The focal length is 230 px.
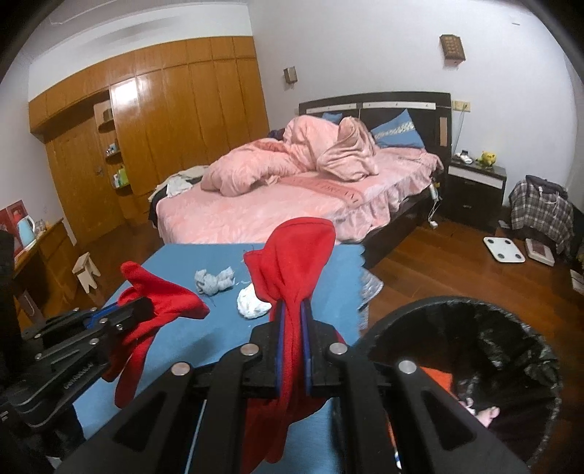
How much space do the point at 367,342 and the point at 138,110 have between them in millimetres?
3351

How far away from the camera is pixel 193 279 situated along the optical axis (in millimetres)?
464

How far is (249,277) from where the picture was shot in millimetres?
441

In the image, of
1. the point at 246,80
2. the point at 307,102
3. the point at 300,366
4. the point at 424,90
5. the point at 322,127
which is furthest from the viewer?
the point at 246,80

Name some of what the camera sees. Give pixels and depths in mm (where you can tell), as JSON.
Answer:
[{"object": "wooden wardrobe", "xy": [164, 127], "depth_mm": 2349}, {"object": "plaid bag", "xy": [540, 211]}, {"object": "pink bed", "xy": [292, 197], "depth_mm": 955}, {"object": "grey crumpled wad", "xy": [215, 279], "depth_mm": 404}, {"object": "bin", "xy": [511, 328]}, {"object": "black nightstand", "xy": [474, 182], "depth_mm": 1153}]

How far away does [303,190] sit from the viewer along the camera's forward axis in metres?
1.004

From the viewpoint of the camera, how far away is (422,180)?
1.267 metres

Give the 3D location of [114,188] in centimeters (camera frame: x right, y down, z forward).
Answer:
(-253.5, -86.8, 237.6)

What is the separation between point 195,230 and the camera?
78.7cm

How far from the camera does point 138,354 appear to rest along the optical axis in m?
0.138

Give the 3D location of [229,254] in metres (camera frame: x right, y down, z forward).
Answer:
(-0.153, 0.013, 0.530)

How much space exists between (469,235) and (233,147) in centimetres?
324.1

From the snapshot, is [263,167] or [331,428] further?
[263,167]

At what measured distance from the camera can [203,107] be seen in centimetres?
257.3

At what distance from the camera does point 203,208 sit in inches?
39.72

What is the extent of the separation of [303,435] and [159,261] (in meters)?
0.571

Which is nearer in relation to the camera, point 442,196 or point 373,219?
point 373,219

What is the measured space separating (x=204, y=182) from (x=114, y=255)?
1.720 metres
